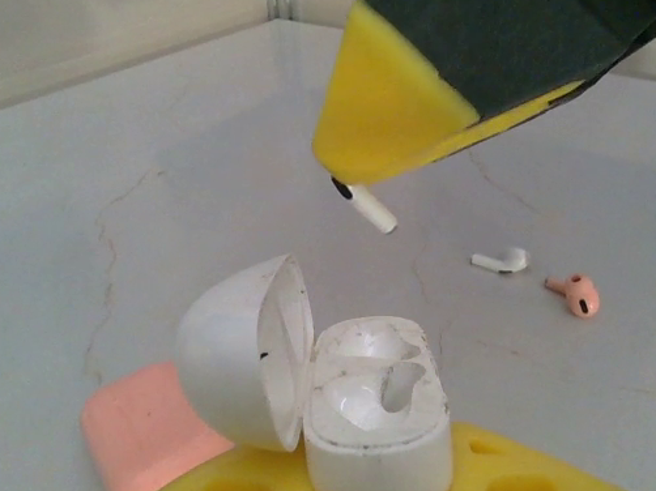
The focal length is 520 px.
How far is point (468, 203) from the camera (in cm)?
34.6
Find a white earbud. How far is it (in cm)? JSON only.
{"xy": [515, 261], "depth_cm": 28.8}
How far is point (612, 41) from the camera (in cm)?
9.9
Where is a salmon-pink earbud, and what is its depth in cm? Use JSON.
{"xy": [579, 291], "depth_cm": 25.4}
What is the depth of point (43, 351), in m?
0.240
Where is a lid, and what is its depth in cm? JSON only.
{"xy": [245, 337], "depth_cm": 6.4}
